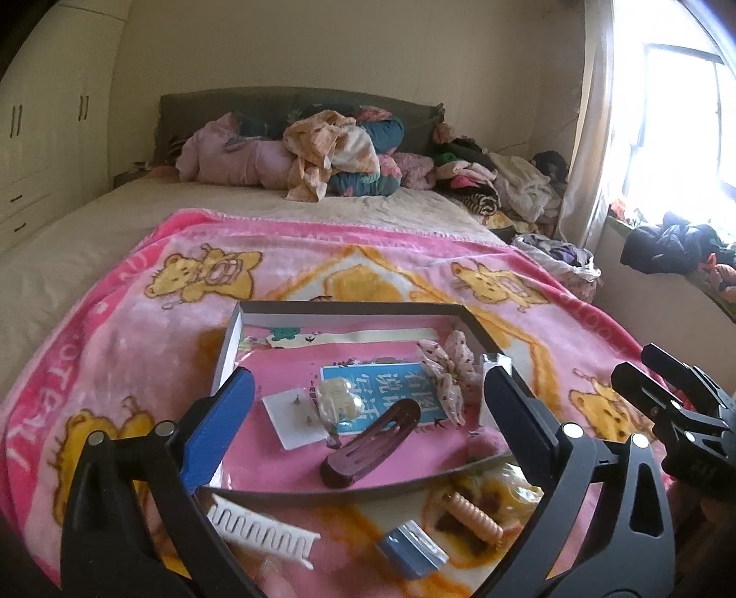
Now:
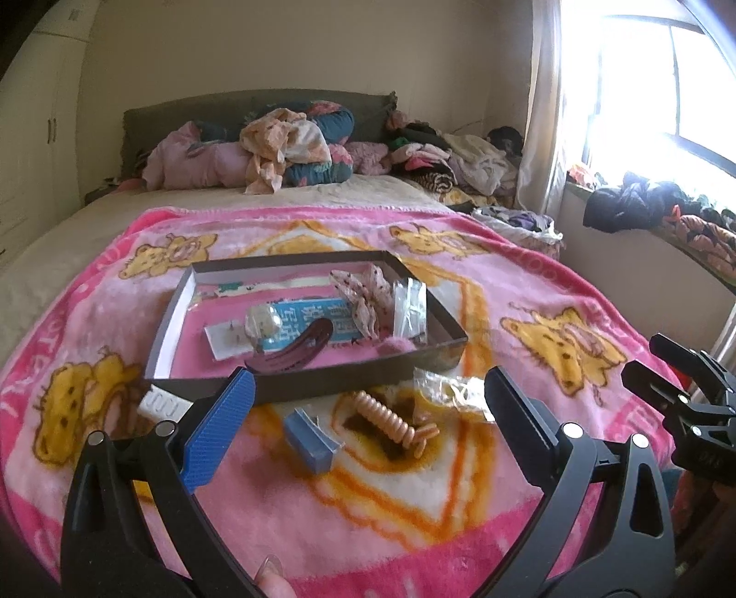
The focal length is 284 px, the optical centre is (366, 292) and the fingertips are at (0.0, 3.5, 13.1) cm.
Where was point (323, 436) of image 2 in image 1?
[429, 555]
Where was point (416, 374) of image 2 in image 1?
[505, 470]
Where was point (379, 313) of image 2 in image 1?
[464, 390]
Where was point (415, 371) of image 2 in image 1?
[505, 466]
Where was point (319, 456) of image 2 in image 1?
[424, 574]
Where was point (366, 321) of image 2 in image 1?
[455, 404]
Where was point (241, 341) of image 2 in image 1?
[312, 424]
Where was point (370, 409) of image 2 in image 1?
[464, 513]
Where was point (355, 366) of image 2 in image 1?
[456, 472]
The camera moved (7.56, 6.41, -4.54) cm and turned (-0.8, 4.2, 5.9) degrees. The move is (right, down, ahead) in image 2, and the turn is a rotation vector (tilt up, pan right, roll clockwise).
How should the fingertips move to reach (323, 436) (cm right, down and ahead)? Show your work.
Same point in image 1: (429, 555)
Lens distortion: too large to triangulate
Estimated depth ≈ 16.9 cm
Right of the camera ≈ -2.9 cm
Down from the camera ≈ 9.5 cm
From the fingertips = (right, down, depth) − fingertips = (-2.9, 9.5, 16.9) − (0.0, 3.5, 13.1) = (-2.9, 6.0, 3.8) cm
Would closing now pinch that exact spot? no
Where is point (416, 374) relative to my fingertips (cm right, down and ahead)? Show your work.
Same point in image 1: (505, 470)
Lens distortion: too large to triangulate
Estimated depth ≈ 24.2 cm
Right of the camera ≈ 4.4 cm
Down from the camera ≈ 7.3 cm
From the fingertips = (right, down, depth) − fingertips = (4.4, 7.3, 24.2) − (0.0, 3.5, 13.1) = (4.4, 3.8, 11.1) cm
Would closing now pinch that exact spot? no
